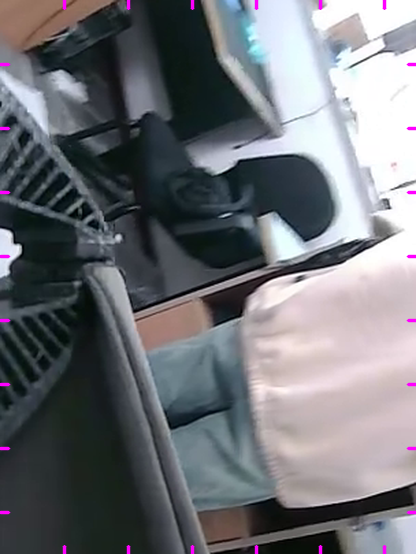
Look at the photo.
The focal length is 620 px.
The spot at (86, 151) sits 2.41m from the camera.
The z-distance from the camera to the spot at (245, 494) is 1.14m.
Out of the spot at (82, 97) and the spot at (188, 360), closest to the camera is the spot at (188, 360).
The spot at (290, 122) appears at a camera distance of 2.58m.
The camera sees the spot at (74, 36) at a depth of 2.39m.
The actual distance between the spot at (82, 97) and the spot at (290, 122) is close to 0.87m.
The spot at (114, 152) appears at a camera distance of 2.41m.
